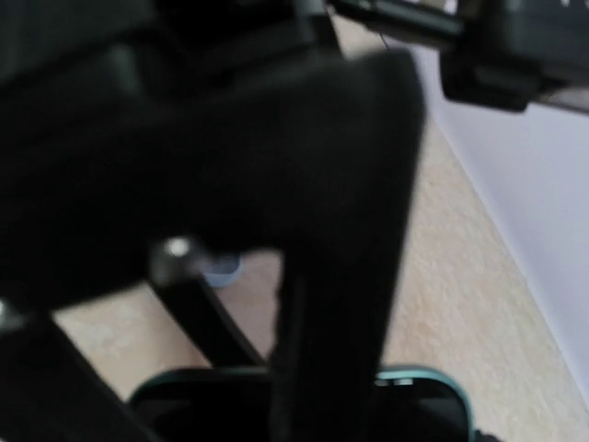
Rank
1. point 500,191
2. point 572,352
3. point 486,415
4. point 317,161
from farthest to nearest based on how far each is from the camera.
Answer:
1. point 500,191
2. point 572,352
3. point 486,415
4. point 317,161

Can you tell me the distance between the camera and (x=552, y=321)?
51.4 centimetres

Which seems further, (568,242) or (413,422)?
(568,242)

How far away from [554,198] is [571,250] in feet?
0.21

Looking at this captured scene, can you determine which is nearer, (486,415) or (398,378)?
(398,378)

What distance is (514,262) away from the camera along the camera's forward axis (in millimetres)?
529

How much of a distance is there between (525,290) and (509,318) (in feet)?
0.24

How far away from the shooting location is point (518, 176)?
21.69 inches

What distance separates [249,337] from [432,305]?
184mm

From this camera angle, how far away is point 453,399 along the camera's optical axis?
0.283ft

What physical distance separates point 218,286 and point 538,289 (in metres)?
0.43

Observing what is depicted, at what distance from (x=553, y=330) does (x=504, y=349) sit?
0.503ft

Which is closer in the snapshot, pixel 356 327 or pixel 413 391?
pixel 356 327

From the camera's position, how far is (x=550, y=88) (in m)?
0.09

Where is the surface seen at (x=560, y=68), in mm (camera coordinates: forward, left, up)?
(80, -52, 29)

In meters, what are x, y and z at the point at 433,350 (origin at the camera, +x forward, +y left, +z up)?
(0.357, -0.114, -0.102)

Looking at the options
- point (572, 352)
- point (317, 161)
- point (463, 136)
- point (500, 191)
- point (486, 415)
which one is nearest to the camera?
point (317, 161)

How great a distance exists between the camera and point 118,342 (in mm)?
227

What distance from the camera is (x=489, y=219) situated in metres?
0.54

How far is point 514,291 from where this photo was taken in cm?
48.4

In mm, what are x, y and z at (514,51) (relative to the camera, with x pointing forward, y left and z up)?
(84, -44, 33)

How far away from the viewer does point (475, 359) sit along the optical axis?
381 millimetres

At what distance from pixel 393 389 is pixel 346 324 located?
0.159 ft
